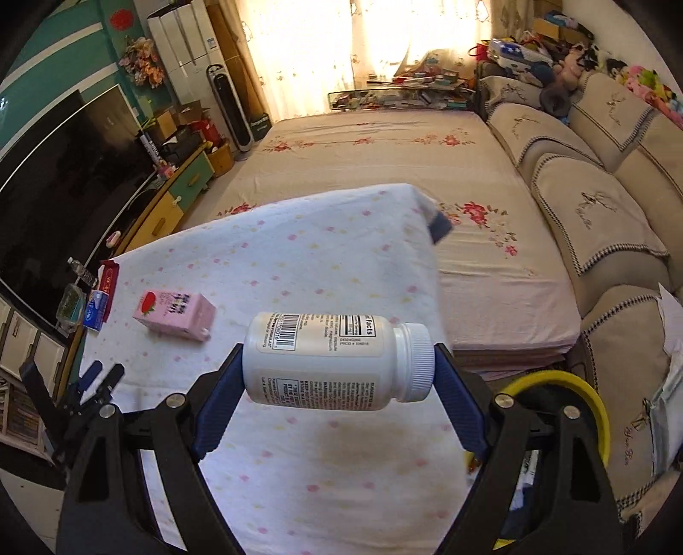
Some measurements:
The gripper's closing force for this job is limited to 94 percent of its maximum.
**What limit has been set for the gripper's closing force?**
94 percent of its maximum

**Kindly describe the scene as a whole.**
The photo shows a lived-in room with a cloth-covered table in the foreground and a wide, flat surface with a floral cover behind it. A large dark television screen stands on the left, and a beige sofa with soft toys along its top is on the right. Bright light enters through a curtained window at the back, and a gripper holds a white bottle over the table.

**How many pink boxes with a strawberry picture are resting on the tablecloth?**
There is one such box.

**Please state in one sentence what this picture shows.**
A gripper holds a white, labelled plastic bottle on its side above a cloth-covered table in a living space.

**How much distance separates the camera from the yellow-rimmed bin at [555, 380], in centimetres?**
21.8 centimeters.

